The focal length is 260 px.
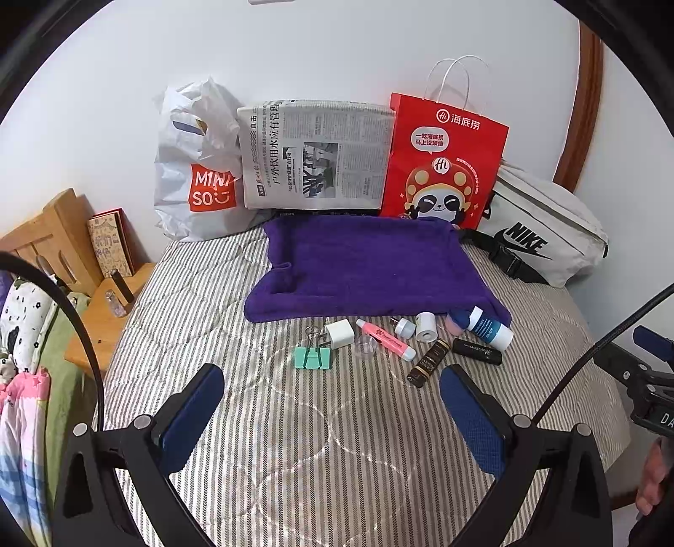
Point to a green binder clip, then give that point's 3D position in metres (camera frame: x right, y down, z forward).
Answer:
(313, 357), at (-0.023, 0.076, 0.297)

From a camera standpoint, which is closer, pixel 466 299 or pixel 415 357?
pixel 415 357

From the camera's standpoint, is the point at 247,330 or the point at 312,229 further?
the point at 312,229

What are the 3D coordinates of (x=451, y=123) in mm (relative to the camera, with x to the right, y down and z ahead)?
(213, -302, 354)

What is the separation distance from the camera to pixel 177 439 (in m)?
0.062

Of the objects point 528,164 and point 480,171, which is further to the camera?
point 528,164

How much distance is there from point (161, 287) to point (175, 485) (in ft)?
1.038

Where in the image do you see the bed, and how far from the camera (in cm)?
(236,421), 24.4 cm

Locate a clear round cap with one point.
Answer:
(365, 348)

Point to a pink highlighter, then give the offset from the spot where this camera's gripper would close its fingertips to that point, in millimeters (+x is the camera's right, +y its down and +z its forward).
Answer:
(386, 339), offset (68, 25, 189)

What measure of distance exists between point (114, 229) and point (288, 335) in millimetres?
656

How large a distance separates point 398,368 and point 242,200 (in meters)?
0.365

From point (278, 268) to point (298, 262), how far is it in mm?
61

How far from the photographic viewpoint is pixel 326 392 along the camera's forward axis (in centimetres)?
27.9

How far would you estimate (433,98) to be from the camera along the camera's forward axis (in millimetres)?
390

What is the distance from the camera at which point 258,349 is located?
1.029 ft

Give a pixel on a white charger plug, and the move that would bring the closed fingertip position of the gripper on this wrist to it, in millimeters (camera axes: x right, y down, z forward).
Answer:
(339, 333), offset (9, 15, 178)

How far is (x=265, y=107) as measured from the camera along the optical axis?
0.342 m

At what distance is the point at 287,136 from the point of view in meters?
0.382

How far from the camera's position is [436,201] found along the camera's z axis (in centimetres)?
46.2

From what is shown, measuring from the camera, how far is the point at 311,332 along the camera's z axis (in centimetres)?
33.6

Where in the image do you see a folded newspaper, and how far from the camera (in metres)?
(316, 156), 0.411 metres

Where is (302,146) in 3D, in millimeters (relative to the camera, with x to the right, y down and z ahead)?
(-53, -253, 397)
